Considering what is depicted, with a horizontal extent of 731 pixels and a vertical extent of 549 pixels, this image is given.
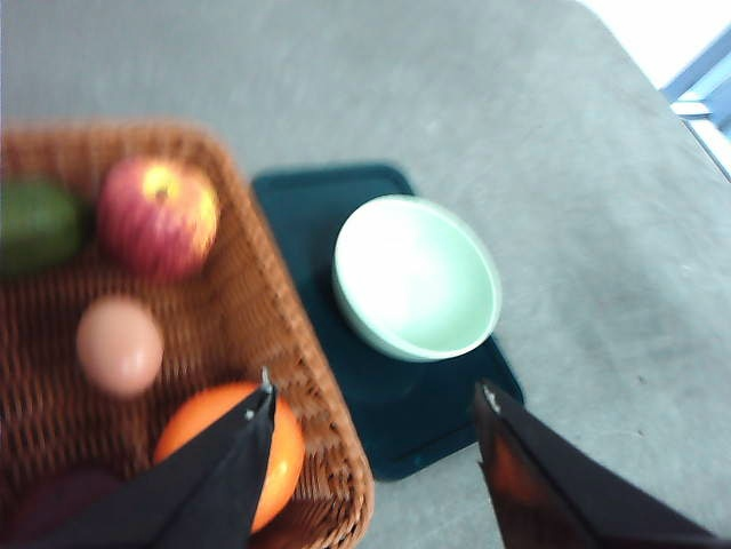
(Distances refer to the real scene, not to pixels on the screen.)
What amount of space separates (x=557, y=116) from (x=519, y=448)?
2.345 ft

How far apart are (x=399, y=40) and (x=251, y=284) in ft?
1.453

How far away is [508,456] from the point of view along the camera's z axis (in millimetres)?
101

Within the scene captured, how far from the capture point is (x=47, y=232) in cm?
29.9

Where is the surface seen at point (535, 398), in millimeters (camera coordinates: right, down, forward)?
(138, 111, 462)

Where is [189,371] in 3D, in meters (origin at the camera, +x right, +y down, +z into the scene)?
(-0.124, 0.063, 0.337)

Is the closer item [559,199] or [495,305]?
[495,305]

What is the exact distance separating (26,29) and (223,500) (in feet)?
1.612

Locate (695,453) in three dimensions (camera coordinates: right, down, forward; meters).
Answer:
(0.309, 0.177, 0.512)

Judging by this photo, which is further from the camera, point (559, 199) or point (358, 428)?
point (559, 199)

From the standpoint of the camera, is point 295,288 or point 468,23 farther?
point 468,23

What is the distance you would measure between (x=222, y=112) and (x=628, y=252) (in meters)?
0.489

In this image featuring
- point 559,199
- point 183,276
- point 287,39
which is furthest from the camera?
point 559,199

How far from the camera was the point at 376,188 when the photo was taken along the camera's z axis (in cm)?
50.4

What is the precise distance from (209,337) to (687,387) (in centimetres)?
49.4

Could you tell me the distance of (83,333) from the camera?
289 mm

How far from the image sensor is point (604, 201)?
2.194ft

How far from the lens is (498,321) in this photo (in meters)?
0.491

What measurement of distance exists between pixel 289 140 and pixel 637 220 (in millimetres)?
466

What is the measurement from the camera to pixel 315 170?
0.478m

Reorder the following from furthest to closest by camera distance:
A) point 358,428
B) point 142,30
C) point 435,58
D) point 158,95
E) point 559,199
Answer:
point 435,58 > point 559,199 > point 142,30 > point 158,95 > point 358,428

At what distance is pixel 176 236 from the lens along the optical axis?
0.313 meters

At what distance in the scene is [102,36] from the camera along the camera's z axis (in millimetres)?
457
